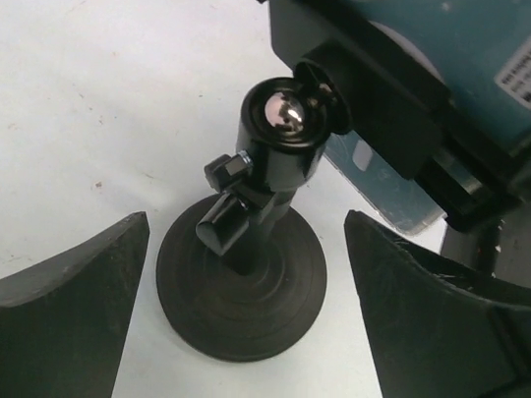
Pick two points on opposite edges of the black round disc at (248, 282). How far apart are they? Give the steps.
Physical size ≈ 11.5 cm
Edge pixels: (156, 266), (323, 296)
Size in the image = √((323 − 156)² + (296 − 266)²) = 170 px
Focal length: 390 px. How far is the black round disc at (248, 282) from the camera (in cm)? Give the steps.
Distance from the camera = focal length × physical size ÷ size in the image = 390 × 11.5 ÷ 170 = 26.4 cm
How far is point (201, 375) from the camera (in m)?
0.230
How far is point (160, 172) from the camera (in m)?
0.296
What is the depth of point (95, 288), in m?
0.098
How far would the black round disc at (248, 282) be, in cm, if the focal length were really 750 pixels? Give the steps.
Distance from the camera = focal length × physical size ÷ size in the image = 750 × 11.5 ÷ 170 = 50.7 cm
